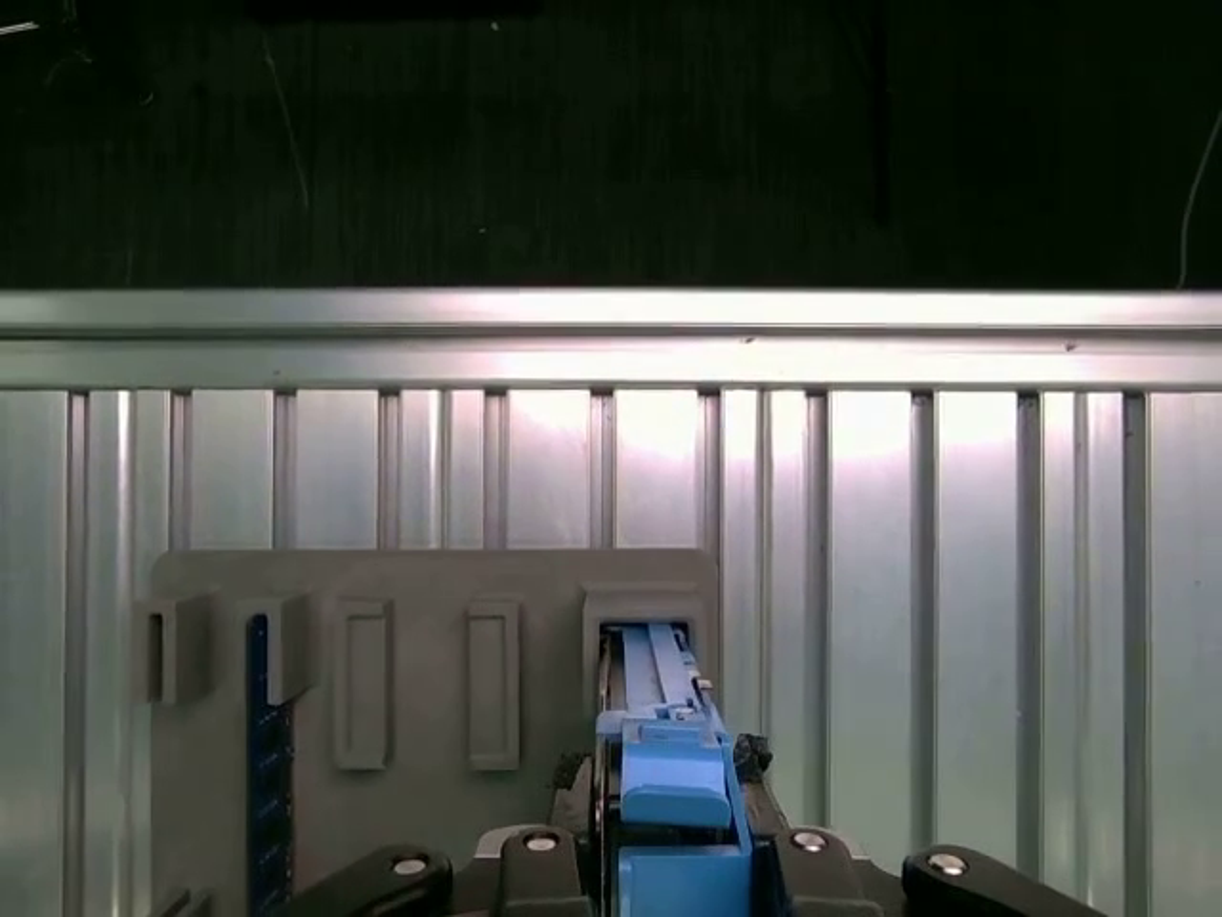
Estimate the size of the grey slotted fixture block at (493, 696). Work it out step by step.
Physical size ≈ 5.9 cm
Opposite edges: (493, 598), (493, 768)
Apparent size = 768 - 598 = 170 px
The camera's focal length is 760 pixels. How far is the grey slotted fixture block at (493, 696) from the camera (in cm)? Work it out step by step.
Distance from the camera = focal length * physical size / apparent size = 760 * 5.9 / 170 = 26.4 cm
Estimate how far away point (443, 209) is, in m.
1.075
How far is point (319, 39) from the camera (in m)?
1.078
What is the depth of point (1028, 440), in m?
0.281
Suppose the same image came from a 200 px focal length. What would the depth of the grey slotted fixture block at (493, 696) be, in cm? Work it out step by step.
Distance from the camera = focal length * physical size / apparent size = 200 * 5.9 / 170 = 6.9 cm
